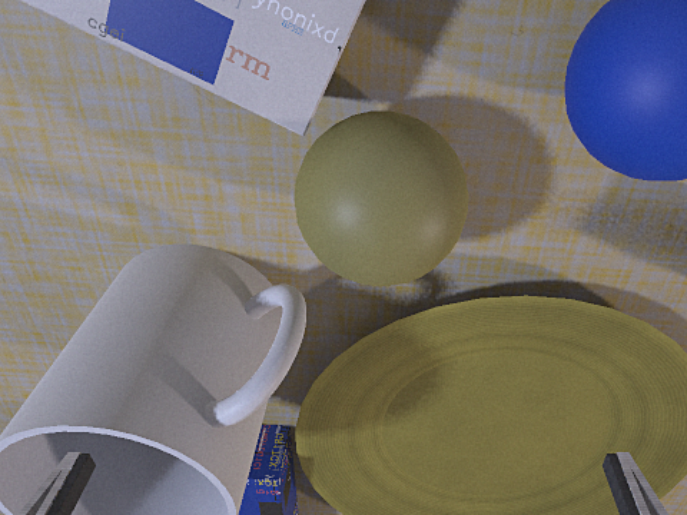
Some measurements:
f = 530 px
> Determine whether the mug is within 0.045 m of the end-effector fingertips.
no
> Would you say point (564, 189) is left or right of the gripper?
right
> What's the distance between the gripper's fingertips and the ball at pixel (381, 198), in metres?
0.088 m
